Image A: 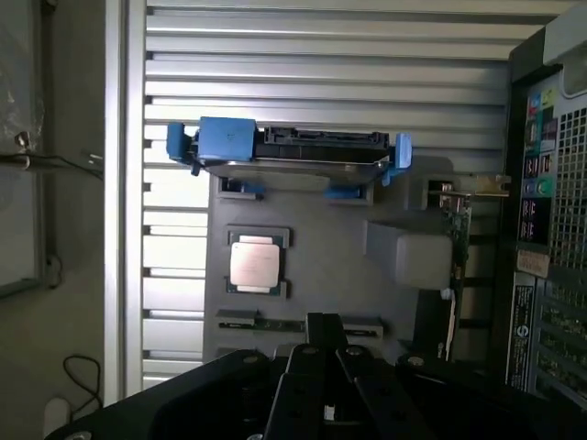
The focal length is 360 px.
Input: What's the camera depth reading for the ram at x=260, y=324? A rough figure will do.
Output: 325 millimeters
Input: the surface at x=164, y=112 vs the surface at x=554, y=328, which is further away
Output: The surface at x=164, y=112
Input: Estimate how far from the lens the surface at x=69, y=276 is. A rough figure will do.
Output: 1209 millimeters
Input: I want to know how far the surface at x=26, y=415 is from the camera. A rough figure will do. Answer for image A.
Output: 1251 millimeters
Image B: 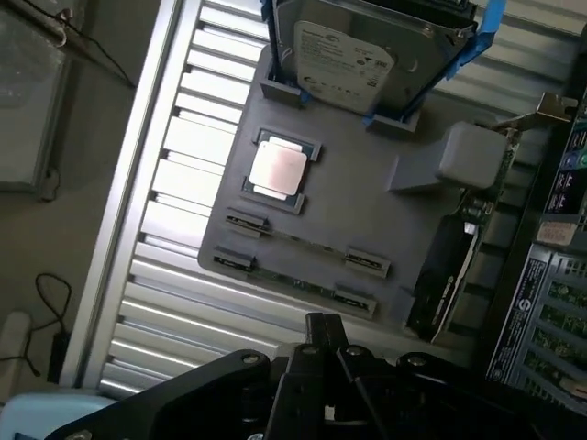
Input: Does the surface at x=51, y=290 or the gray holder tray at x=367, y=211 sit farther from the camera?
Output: The surface at x=51, y=290
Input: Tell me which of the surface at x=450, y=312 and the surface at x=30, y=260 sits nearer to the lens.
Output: The surface at x=450, y=312
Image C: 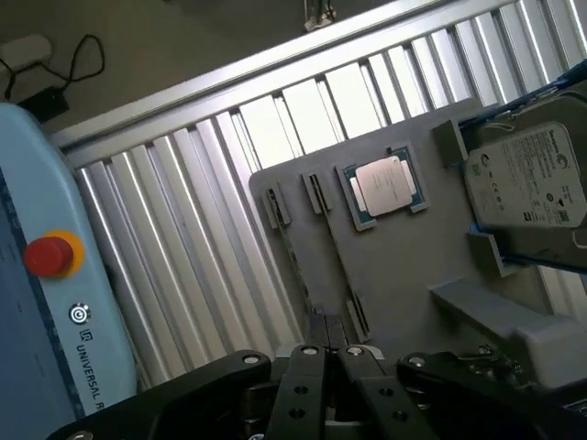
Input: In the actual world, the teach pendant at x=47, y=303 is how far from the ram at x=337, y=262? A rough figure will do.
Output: 237 millimeters
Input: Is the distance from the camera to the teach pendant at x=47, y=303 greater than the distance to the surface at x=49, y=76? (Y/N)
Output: N
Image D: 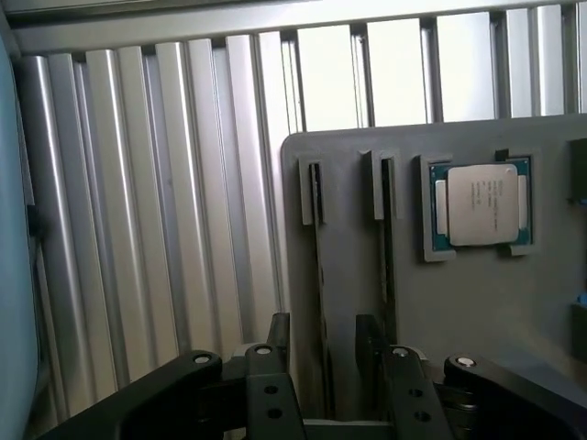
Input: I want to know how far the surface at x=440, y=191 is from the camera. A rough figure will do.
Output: 191 millimeters
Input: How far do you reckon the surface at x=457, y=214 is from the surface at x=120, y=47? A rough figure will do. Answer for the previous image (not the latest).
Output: 1226 millimeters
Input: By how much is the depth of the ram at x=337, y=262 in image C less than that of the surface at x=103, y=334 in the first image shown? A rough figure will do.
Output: 908 millimeters
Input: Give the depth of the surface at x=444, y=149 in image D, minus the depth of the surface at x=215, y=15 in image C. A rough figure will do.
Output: -936 millimeters
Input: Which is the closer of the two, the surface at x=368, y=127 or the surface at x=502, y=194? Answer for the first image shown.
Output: The surface at x=502, y=194
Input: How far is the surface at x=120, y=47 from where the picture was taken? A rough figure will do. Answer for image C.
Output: 1148 millimeters
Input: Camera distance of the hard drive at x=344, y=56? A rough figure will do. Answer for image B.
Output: 216 millimeters
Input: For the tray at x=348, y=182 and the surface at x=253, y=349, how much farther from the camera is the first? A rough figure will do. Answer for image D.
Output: 94 millimeters
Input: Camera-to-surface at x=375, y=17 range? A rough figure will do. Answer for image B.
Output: 171 millimeters
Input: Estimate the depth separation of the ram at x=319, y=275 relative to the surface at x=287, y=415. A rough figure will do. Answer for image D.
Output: 126 millimeters
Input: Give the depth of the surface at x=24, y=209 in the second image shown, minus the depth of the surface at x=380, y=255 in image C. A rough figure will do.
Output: 890 millimeters
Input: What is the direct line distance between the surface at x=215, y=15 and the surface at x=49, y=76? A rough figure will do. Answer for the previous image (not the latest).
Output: 579 millimeters
